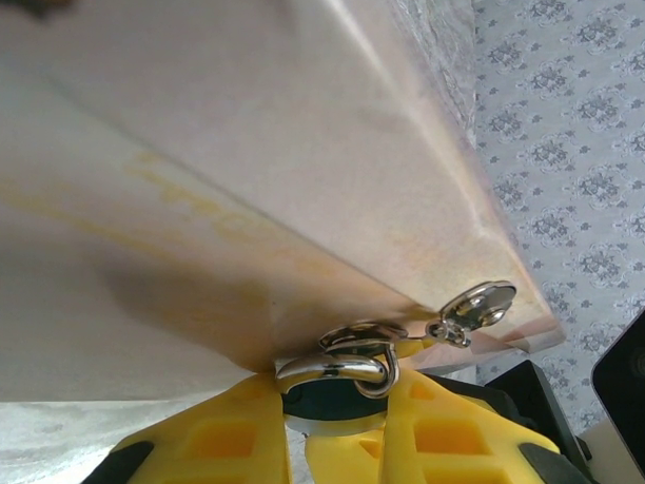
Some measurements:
In this image, the depth of the spot at (631, 60) is roughly 58cm.
In this image, the depth of the spot at (565, 343) is roughly 62cm.
The distance from the camera to the spot at (401, 281) is 7cm.
The picture puts the spot at (347, 328) at a depth of 8cm.
Ranking the spot at (195, 112) and the spot at (102, 428) by depth, the farther comes out as the spot at (102, 428).
In camera coordinates, the spot at (514, 8) has a depth of 67cm.
The spot at (102, 428) and the spot at (347, 328) sit about 13cm from each other.
A string stretched from the spot at (401, 281) to the spot at (565, 343) would measure 67cm.
